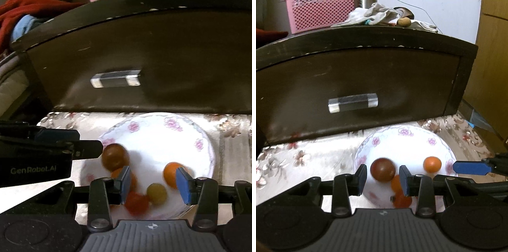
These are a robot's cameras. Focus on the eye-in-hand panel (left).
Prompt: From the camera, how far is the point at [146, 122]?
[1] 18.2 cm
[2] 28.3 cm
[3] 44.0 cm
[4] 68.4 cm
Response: 2

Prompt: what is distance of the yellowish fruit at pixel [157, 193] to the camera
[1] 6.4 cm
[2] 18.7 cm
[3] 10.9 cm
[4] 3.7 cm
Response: 2

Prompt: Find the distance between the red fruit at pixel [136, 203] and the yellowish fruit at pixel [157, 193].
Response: 2.6 cm

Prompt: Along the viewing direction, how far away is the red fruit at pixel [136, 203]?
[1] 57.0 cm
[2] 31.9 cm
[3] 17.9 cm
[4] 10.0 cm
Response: 3

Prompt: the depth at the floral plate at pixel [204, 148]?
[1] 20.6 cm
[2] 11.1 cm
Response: 1

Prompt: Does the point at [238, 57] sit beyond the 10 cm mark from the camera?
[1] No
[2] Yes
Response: 2

